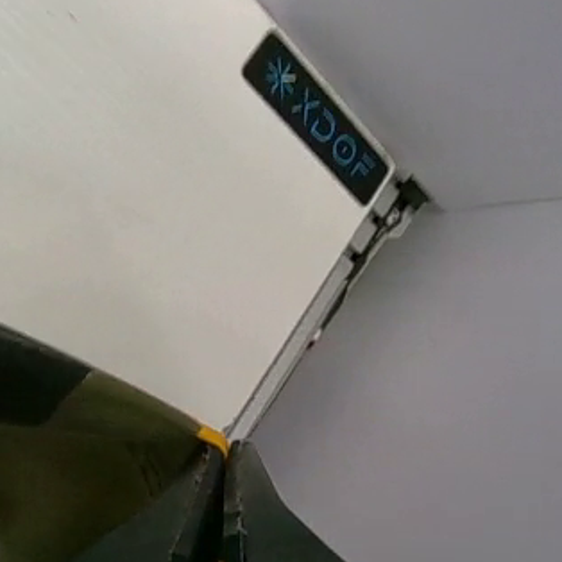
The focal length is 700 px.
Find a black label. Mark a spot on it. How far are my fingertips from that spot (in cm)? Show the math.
Where the fingertips would meet: at (224, 455), depth ≈ 14.9 cm
Black label: at (317, 119), depth ≈ 40.3 cm
Forward = object depth − fingertip depth = 40.3 − 14.9 = 25.4 cm
Right of the fingertips ≈ 4.3 cm
Down from the fingertips ≈ -16.6 cm
Total distance = √(forward² + right² + down²) = √(25.4² + 4.3² + (-16.6)²) = 30.6 cm
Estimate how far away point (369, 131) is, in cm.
42.6
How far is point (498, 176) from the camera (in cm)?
39.5
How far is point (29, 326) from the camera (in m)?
0.336
